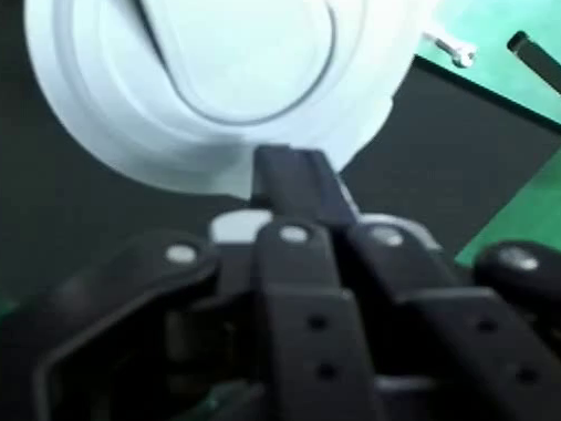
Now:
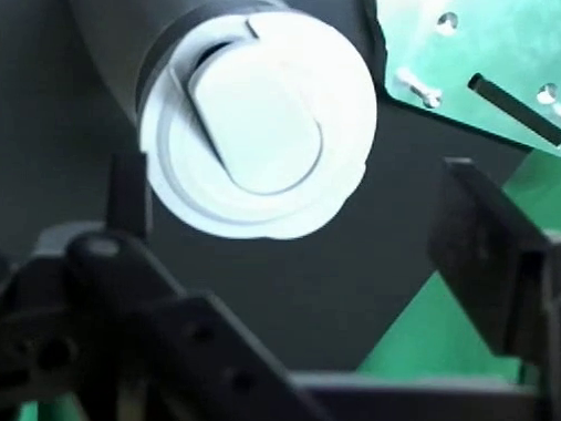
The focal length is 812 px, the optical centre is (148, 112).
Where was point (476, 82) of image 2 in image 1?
[517, 43]
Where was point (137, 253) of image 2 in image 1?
on the gripper
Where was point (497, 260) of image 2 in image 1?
on the gripper
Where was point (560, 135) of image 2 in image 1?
out of view
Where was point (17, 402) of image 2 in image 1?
on the gripper
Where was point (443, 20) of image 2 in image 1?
out of view
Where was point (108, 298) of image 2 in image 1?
on the gripper
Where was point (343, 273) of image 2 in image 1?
hidden
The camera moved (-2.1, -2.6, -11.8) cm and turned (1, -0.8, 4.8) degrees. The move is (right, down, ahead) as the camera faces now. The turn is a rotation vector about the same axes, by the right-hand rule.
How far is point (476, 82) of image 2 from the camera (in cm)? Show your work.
Match in image 1: (517, 43)
Lens distortion: small
Corrected for the turn = (517, 43) rotated by (-1, 0.8, -4.8) degrees = (524, 26)
Shift in y = 26 - 82 = -56 px
Pixels from centre = 26 - 112 = -86 px
Depth = (focal length * move down - pixels from centre * move ahead) / shift = (812 * (-2.6) - (-86) * (-11.8)) / (-56) = (-2111.2 - 1014.8) / (-56) = -3126 / (-56) = 55.8 cm
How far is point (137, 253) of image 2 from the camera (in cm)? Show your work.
Match in image 1: it moves with the camera, so can't triangulate
Depth by eye: about 12.3 cm
